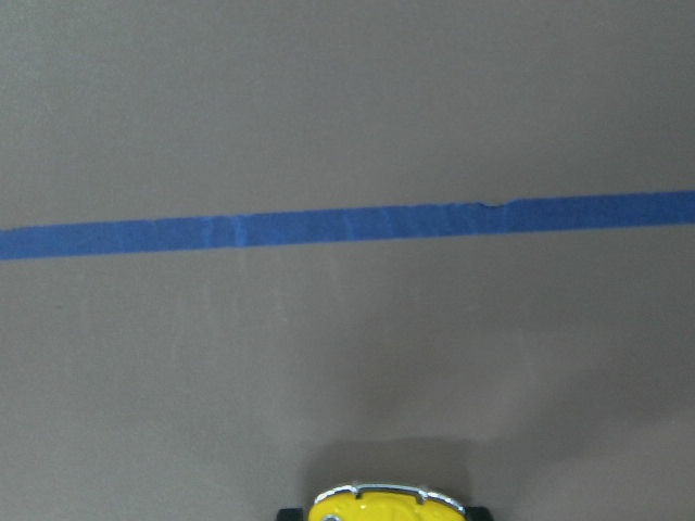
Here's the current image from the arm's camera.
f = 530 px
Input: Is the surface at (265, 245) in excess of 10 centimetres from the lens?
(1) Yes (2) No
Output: (1) Yes
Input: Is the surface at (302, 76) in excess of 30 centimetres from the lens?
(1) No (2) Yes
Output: (1) No
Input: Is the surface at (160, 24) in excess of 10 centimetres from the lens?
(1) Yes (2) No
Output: (1) Yes
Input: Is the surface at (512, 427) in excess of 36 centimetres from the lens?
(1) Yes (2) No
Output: (2) No
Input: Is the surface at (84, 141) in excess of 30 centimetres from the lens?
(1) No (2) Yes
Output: (1) No
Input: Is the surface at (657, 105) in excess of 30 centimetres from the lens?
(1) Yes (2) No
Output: (2) No
